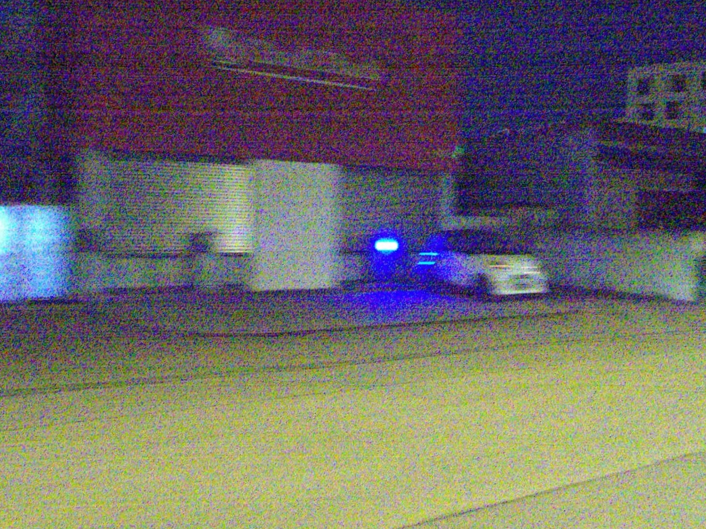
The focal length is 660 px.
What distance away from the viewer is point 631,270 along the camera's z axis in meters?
17.7

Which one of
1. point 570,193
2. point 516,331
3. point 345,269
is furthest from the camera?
point 570,193

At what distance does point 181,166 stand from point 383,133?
18.0 ft

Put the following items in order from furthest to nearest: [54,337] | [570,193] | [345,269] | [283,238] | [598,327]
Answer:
1. [570,193]
2. [345,269]
3. [283,238]
4. [598,327]
5. [54,337]

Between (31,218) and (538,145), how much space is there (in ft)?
54.8

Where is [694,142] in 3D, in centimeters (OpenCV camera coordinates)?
(1408, -487, 2819)

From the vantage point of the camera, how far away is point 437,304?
1335 centimetres

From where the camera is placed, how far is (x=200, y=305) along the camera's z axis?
482 inches

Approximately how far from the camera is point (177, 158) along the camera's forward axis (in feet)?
47.5

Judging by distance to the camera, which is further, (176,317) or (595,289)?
(595,289)

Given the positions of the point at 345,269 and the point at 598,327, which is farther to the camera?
the point at 345,269

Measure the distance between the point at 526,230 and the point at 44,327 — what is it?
15.0 meters

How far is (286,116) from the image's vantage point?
1563 cm

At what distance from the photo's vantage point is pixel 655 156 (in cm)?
3181

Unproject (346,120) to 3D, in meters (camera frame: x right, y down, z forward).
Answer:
(-0.18, -3.47, 16.57)

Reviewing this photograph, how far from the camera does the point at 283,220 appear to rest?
627 inches

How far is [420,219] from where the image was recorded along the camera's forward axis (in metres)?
18.4

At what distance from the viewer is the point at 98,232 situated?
1364cm

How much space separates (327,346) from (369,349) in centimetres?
57

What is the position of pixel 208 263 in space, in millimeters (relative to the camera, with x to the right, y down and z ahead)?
(-3238, -11, 14699)

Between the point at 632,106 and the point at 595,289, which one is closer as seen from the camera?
the point at 595,289

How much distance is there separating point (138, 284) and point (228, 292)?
2028 millimetres

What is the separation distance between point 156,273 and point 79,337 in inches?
228
